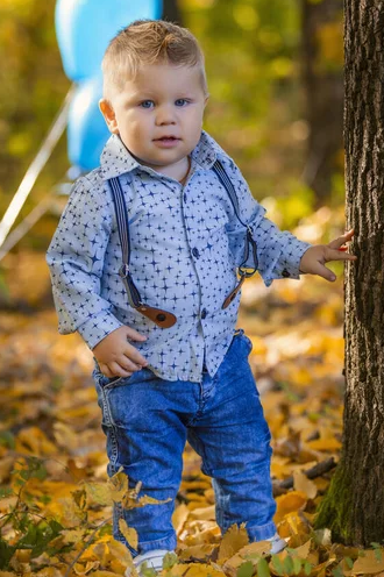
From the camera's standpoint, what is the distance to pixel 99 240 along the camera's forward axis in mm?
4234

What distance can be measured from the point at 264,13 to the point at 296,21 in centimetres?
207

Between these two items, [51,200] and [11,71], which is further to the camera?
[11,71]

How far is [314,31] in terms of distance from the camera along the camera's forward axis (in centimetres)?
1503

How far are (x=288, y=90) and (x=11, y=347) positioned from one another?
22450 millimetres

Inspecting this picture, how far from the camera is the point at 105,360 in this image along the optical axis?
422cm

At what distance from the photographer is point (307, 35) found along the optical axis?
599 inches

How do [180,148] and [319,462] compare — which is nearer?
[180,148]

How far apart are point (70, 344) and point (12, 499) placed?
19.1 ft

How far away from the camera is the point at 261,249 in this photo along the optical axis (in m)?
4.81

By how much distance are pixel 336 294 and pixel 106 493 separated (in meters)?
8.21

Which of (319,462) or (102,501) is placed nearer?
(102,501)

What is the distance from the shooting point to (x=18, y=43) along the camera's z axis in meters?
22.0

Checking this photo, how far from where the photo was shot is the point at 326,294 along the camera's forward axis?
12007mm

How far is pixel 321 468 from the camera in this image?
561 centimetres

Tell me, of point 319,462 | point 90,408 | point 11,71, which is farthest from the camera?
point 11,71

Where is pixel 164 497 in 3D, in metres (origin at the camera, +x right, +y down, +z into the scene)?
(-0.08, 0.60, 4.62)

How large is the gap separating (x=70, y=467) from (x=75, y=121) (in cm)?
551

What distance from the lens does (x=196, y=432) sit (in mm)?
4836

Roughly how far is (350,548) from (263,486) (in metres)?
0.38

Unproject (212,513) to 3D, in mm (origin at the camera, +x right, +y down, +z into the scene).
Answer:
(70, 773, 5565)

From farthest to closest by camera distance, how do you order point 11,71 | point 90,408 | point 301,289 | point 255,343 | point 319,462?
1. point 11,71
2. point 301,289
3. point 255,343
4. point 90,408
5. point 319,462

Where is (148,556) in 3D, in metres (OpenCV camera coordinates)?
(-0.12, 0.75, 4.51)
